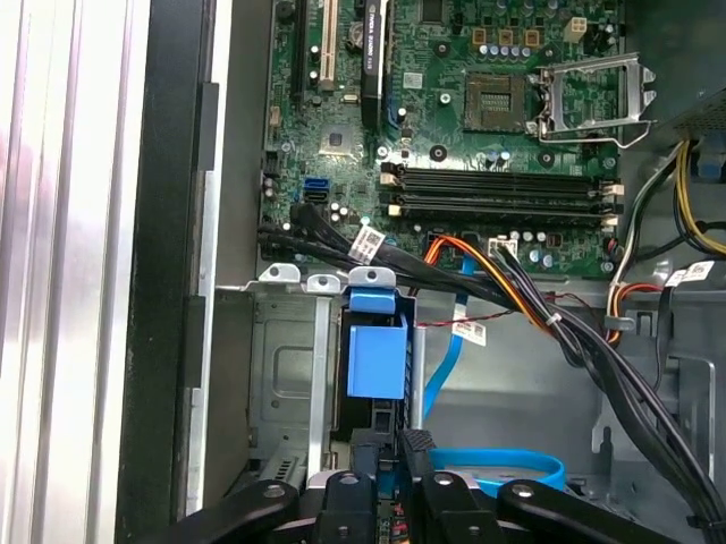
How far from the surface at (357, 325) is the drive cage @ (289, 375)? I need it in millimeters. approximately 167 mm
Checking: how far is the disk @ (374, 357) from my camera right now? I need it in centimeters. approximately 16.5 cm
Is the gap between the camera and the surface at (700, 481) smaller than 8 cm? no
